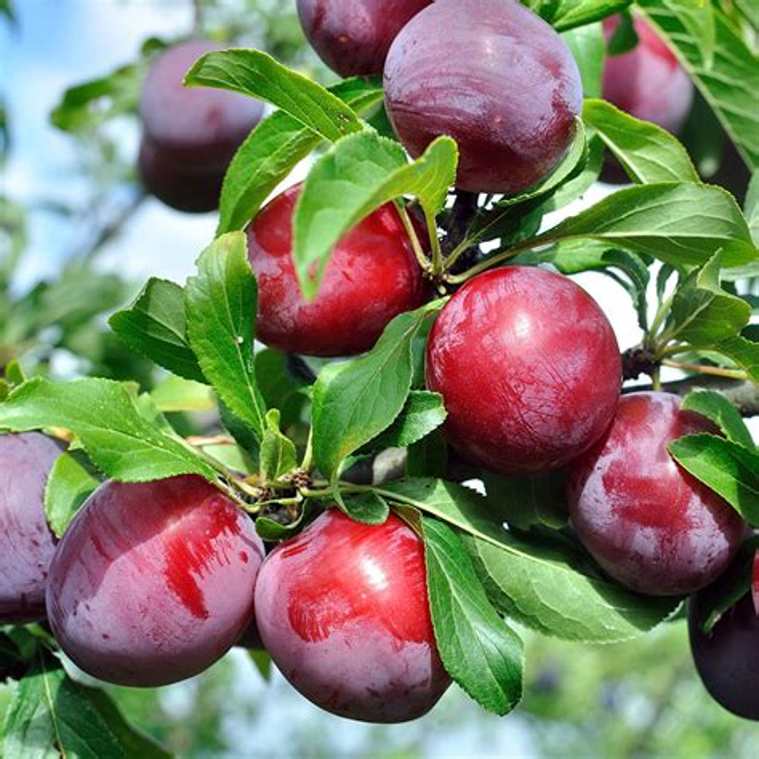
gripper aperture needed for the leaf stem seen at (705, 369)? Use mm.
Approx. 2 mm.

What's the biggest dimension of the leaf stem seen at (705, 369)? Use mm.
Approx. 21 mm.

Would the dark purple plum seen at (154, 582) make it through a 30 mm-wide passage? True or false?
False.

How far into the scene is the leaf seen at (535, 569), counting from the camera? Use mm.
Approx. 395 mm.

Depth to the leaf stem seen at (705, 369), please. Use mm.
Approx. 440 mm.

